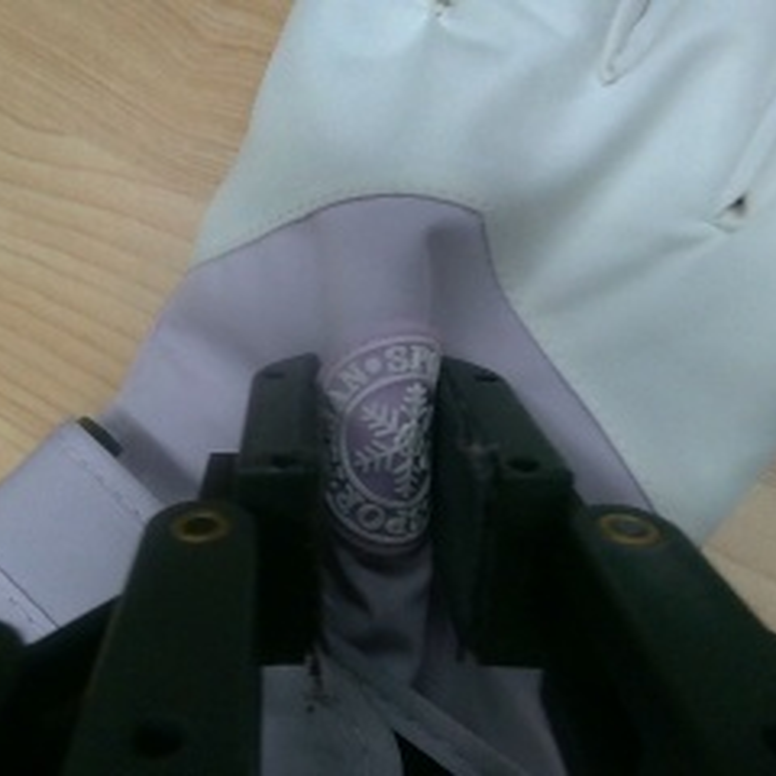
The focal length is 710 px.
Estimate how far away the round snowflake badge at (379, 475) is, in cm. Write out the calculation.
Physical size ~ 2.7 cm
Edge pixels: (379, 341), (379, 551)
Size in pixels = 551 - 341 = 210 px
Distance from the camera = focal length * physical size / size in pixels = 710 * 2.7 / 210 = 9.1 cm
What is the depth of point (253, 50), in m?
0.208
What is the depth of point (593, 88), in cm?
11.1
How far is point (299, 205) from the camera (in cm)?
10.5
